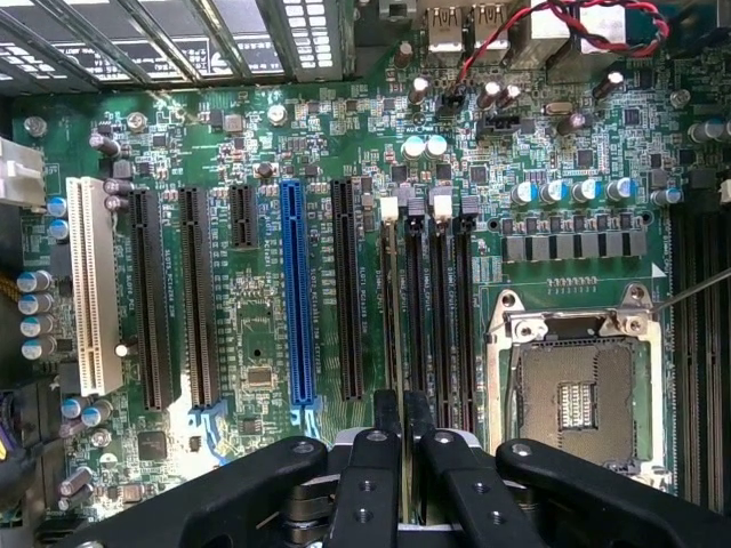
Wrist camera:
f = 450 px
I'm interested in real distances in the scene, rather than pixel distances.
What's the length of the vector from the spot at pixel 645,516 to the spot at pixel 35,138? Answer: 23.9 centimeters
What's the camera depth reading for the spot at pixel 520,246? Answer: 18.7 centimeters
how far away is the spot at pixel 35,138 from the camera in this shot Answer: 18.7 centimeters
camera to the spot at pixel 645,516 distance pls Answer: 7.7 centimeters
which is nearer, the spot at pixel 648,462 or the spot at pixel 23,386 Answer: the spot at pixel 23,386
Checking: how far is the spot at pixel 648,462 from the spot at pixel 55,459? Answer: 25.2 centimeters
